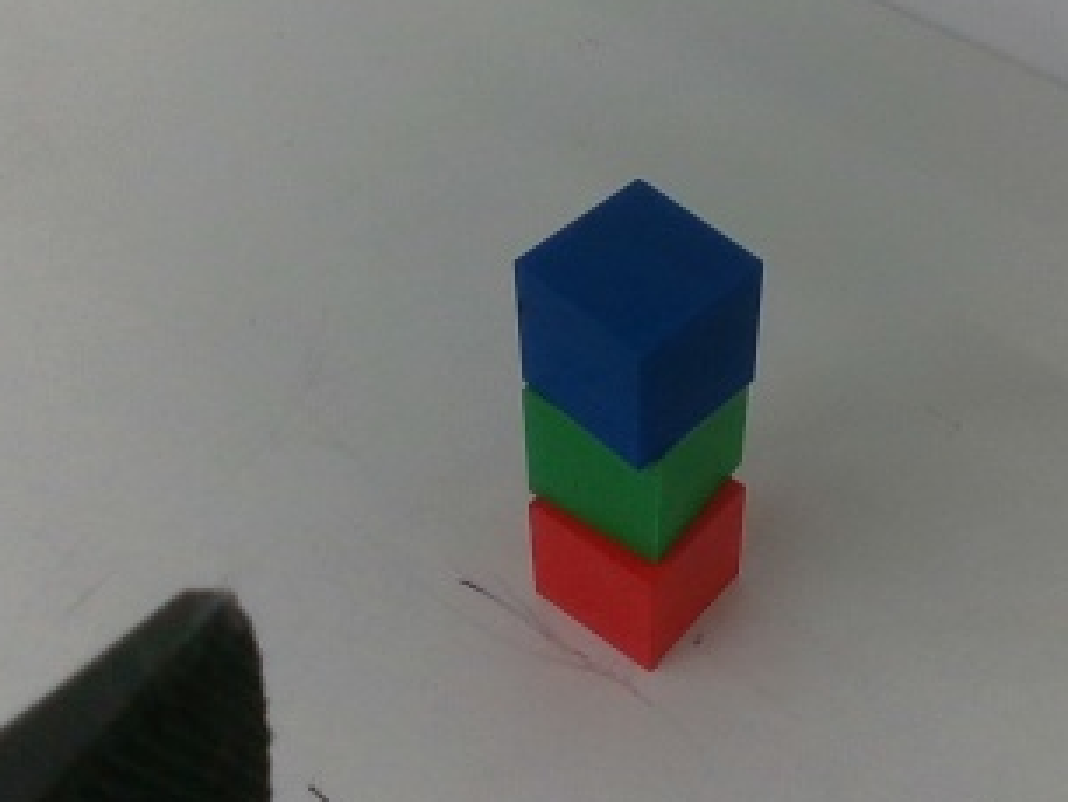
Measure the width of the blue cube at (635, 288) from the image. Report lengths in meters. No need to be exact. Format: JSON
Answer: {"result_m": 0.07}
